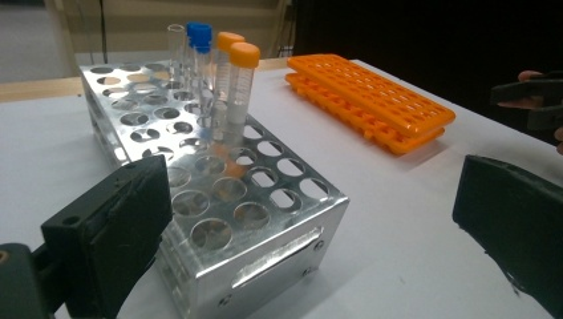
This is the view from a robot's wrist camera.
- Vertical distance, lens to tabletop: 7 in
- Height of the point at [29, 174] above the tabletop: 0 in
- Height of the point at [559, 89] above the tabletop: 4 in
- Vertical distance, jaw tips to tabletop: 5 in
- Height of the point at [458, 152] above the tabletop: 0 in
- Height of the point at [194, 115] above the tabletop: 3 in
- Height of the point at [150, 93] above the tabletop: 3 in
